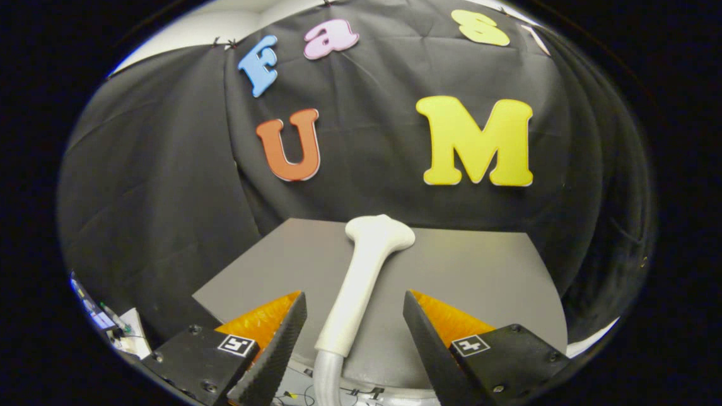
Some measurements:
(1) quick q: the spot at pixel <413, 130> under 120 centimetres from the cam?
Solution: Yes.
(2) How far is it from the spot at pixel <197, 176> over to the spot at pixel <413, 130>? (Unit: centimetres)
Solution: approx 76.4 centimetres
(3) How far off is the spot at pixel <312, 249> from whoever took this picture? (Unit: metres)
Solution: Close to 0.343 metres.
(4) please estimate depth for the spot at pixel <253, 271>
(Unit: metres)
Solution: 0.279 metres.
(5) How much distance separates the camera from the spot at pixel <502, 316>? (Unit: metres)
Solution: 0.150 metres.
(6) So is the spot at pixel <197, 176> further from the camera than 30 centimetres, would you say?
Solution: Yes.
